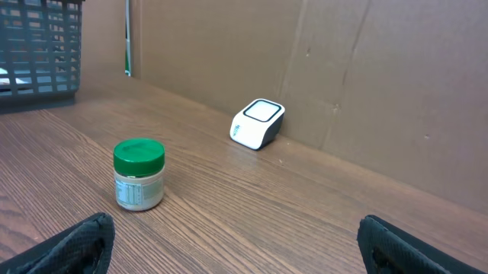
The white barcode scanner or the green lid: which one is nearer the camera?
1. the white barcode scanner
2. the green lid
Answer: 2.
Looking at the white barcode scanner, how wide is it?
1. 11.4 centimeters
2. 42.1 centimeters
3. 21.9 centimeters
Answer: 1.
